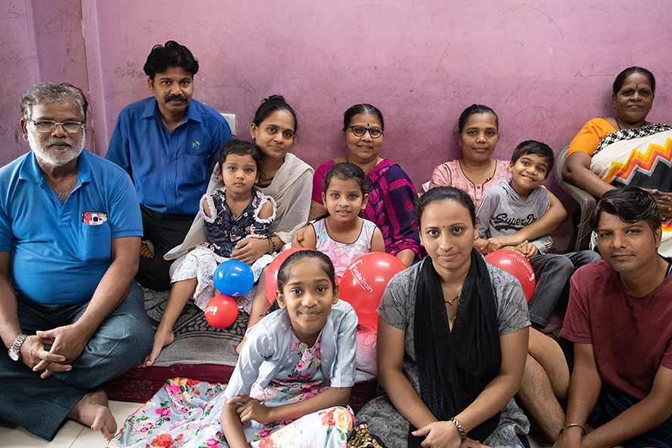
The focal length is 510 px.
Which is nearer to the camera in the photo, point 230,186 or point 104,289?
point 104,289

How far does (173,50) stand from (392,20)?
141 centimetres

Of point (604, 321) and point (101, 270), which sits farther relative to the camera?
point (101, 270)

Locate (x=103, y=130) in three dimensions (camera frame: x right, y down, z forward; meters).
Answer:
(-1.63, -0.66, 3.64)

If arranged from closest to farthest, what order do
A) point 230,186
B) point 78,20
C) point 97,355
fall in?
point 97,355 < point 230,186 < point 78,20

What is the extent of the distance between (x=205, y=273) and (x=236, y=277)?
276mm

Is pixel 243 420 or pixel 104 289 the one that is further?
pixel 104 289

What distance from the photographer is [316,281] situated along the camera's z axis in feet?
6.02

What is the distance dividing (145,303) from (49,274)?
62 centimetres

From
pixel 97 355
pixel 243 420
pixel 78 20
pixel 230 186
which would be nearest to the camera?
pixel 243 420

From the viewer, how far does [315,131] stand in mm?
3631

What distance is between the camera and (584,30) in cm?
336

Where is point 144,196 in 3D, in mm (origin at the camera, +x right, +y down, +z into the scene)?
(-1173, -168, 3180)

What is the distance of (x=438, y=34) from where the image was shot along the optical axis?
11.1 feet

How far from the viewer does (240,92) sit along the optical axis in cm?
354

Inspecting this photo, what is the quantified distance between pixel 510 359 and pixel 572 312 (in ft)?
1.43

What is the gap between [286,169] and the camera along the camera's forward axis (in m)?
3.14

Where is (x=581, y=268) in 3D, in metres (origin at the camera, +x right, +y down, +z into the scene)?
(1.03, 0.19, 2.12)

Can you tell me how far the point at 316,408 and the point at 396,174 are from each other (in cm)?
172

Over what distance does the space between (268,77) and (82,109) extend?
1.48m

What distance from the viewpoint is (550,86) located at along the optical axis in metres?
3.47

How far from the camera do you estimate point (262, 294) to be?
2.67 meters

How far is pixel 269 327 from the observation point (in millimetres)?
1917
